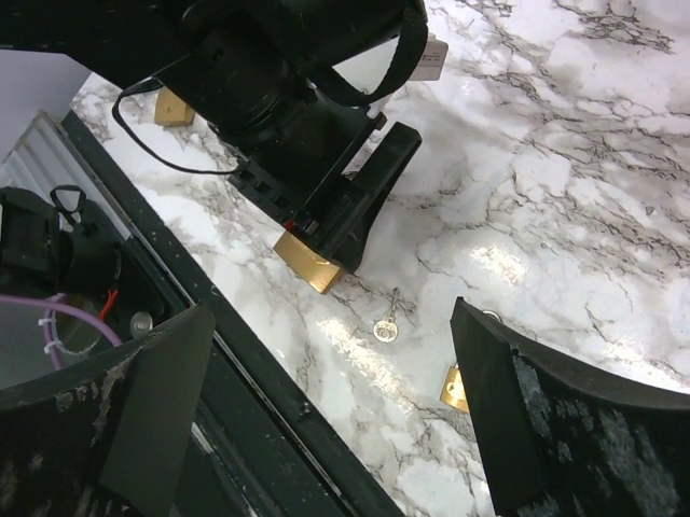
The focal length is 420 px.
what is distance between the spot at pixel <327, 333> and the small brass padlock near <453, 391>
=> 113 millimeters
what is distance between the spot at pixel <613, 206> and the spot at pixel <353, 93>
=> 208 millimeters
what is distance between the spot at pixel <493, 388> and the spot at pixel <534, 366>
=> 22 millimeters
